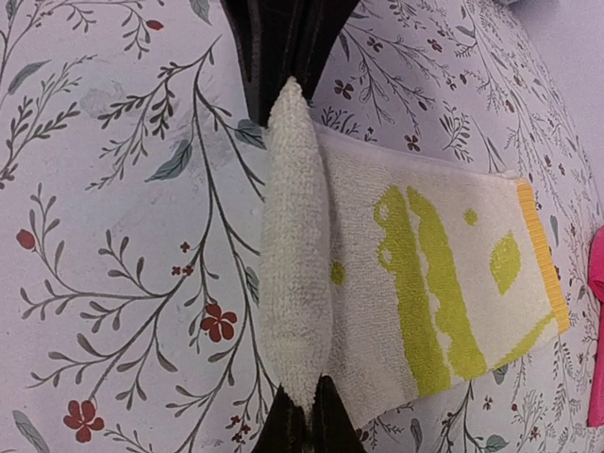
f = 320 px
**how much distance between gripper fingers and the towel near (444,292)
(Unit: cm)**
10.5 centimetres.

